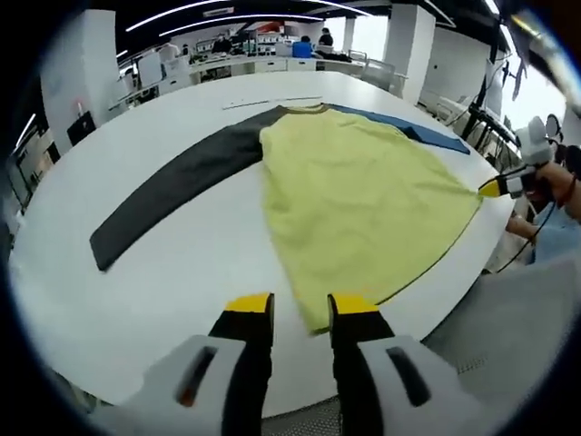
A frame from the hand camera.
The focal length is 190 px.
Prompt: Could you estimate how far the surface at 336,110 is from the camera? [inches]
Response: 15.9

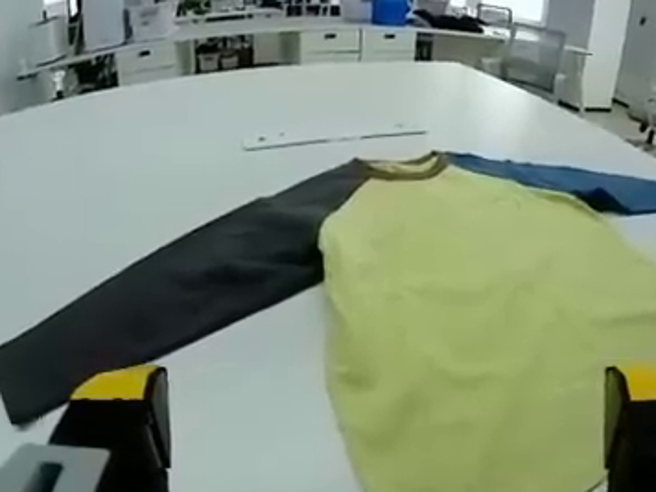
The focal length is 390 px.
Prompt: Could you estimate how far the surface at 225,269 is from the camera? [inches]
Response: 12.9

